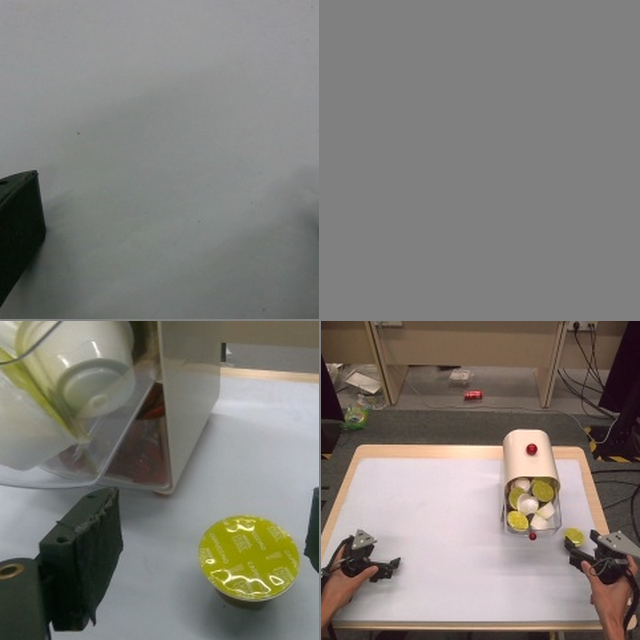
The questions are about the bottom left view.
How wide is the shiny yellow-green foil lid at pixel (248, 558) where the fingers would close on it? Roughly 5.2cm.
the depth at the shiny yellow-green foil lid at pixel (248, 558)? Roughly 15.5cm.
